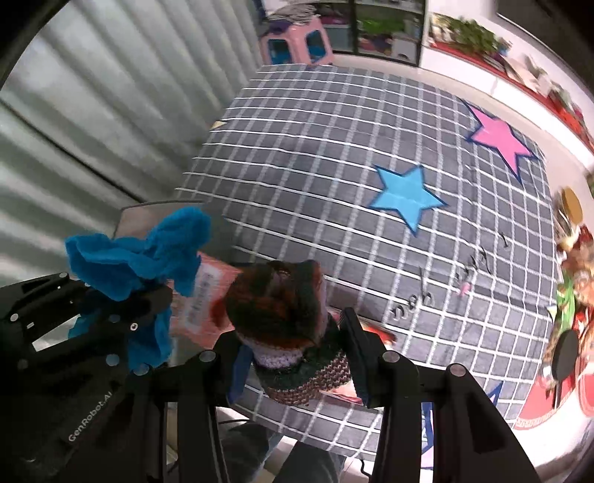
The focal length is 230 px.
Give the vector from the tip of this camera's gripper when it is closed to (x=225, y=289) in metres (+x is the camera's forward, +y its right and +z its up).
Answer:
(0.055, -0.064, 0.006)

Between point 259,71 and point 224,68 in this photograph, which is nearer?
point 259,71

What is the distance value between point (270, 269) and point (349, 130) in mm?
387

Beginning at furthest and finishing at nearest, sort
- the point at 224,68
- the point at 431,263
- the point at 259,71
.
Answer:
the point at 224,68 > the point at 259,71 > the point at 431,263

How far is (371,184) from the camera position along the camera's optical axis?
1.132 feet

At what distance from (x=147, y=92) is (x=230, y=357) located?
39.49 inches

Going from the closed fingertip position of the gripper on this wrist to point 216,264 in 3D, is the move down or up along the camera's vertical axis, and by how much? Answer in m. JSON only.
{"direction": "up", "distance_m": 0.027}

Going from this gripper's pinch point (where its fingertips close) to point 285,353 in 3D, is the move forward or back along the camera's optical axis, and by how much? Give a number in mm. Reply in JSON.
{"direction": "back", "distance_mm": 43}

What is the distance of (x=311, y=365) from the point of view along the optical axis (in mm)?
96

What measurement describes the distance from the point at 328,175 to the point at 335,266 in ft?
0.506

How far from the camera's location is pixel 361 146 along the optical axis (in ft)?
1.195

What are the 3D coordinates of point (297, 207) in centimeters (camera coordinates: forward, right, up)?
(35.6, -0.4, 7.2)

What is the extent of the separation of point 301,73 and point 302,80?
0.034 meters

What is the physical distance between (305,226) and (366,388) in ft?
0.956

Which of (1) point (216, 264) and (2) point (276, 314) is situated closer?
(2) point (276, 314)

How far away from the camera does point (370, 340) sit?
8.8 centimetres

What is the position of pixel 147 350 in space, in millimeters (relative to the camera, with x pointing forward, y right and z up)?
(125, -108, -69)

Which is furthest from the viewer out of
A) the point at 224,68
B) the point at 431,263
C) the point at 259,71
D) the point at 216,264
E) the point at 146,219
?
the point at 224,68

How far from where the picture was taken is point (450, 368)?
6.5 cm

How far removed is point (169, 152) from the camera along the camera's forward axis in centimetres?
83.3

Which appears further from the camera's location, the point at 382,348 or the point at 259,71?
the point at 259,71

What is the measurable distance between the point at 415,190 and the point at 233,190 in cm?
31.3

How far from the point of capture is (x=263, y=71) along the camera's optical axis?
0.479 m

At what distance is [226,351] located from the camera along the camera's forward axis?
0.082 metres

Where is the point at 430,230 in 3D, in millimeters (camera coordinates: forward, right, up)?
(309, 200, 34)

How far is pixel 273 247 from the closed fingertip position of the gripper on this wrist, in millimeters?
225

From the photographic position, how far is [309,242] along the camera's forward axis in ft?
1.109
